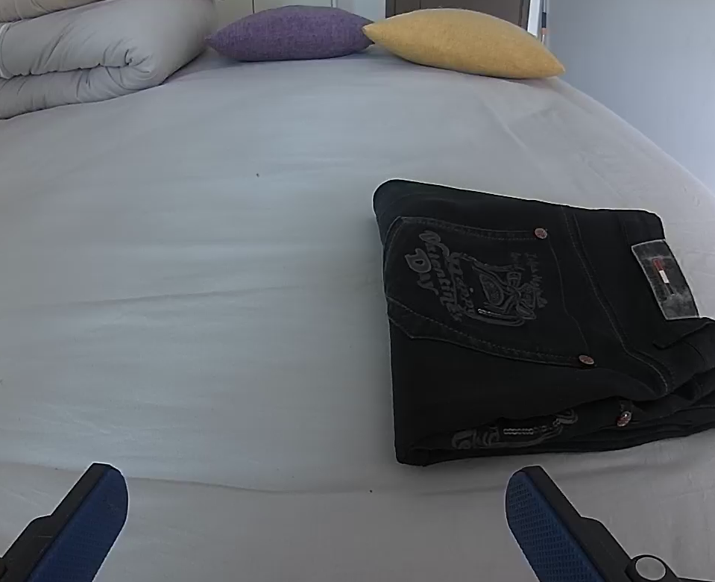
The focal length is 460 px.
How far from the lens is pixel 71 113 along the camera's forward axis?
27.49 inches

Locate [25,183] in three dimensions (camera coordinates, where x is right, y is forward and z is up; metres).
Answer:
(-0.422, 0.468, 0.155)

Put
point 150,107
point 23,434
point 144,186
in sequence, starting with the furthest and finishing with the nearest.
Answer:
point 150,107 > point 144,186 > point 23,434

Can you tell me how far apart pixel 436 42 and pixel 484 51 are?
3.84 inches

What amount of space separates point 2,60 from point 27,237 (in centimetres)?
67.8

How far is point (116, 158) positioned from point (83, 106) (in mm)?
389

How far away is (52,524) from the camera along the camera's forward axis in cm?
6.5

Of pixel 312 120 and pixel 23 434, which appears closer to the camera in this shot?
pixel 23 434

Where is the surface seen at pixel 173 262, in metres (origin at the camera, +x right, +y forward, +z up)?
(-0.138, 0.327, 0.024)

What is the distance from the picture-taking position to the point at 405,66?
0.861 meters

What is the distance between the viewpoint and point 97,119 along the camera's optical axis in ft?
2.103

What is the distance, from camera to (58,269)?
0.322 meters

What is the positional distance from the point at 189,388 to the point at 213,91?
63.5cm

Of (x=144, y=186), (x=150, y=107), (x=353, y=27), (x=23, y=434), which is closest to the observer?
(x=23, y=434)

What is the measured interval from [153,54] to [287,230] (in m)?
0.664

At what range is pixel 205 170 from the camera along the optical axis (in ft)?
1.491

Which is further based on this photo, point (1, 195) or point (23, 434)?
point (1, 195)

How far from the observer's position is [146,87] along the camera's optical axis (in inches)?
30.81

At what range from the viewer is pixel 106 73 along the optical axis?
0.730 m

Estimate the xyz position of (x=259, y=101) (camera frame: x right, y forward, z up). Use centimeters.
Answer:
(-14.3, 64.8, 29.4)

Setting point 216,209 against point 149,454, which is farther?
point 216,209

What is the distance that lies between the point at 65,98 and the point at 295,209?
733 mm

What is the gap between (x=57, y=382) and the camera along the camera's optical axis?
23.2 cm
